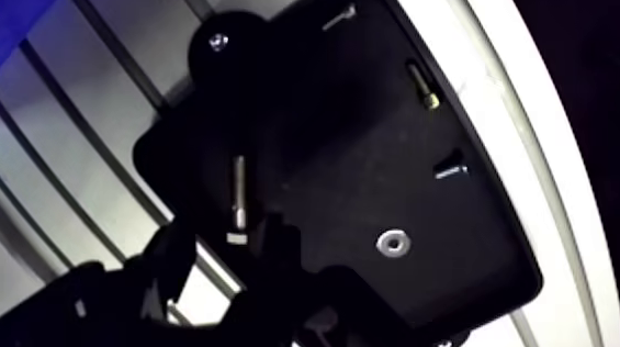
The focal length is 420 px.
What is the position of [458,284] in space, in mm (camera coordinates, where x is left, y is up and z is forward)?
(-88, -65, 232)

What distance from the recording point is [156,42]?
0.193m

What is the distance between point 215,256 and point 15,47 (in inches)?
6.93

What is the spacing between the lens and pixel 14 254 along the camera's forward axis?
0.256 metres

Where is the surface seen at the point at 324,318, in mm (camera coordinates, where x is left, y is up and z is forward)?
(-4, -43, 120)

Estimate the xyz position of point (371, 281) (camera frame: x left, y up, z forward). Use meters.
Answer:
(-0.036, -0.062, 0.237)

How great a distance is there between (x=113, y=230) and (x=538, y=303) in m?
0.279

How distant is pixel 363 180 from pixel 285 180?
0.129ft

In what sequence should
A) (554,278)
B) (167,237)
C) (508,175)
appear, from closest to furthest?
(167,237) → (508,175) → (554,278)

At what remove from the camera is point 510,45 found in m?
0.177

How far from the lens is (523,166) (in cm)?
19.9

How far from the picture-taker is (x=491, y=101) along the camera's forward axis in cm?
18.8

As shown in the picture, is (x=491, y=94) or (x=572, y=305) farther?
(x=572, y=305)

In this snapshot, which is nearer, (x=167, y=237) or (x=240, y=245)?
(x=167, y=237)

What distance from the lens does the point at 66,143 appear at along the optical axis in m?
0.224

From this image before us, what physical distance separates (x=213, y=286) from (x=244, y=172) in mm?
94

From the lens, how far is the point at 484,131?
0.195 meters

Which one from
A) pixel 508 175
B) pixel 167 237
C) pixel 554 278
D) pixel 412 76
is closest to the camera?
pixel 167 237

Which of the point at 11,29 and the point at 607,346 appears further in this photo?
the point at 607,346

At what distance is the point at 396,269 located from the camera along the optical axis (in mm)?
231

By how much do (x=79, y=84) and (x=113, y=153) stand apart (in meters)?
0.045

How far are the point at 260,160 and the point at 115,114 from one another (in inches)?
3.39

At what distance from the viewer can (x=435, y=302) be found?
0.783ft
